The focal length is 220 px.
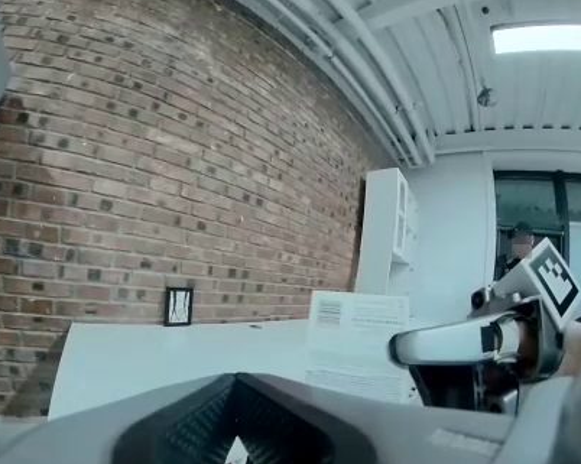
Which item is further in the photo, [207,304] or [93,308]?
[207,304]

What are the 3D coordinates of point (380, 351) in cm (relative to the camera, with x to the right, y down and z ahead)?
(7.5, 9.0, 15.8)

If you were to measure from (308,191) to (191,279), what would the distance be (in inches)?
34.31

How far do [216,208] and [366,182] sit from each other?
1.367 metres

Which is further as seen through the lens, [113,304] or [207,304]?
[207,304]

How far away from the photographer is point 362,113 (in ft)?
6.777

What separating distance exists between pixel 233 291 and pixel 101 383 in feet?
2.245

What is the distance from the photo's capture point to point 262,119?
108.8cm

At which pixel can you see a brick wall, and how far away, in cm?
[153,151], 68.0 cm

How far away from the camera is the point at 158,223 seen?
687mm

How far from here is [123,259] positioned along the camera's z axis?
23.00 inches

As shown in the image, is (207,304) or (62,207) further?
(207,304)

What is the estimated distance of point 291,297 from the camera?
1236 mm

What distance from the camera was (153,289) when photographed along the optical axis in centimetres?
65.8

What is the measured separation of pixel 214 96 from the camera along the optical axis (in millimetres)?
879

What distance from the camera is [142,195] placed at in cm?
64.6

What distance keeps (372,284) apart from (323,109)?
4.257ft

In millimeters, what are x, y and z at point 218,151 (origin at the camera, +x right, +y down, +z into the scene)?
(-290, -355, 891)
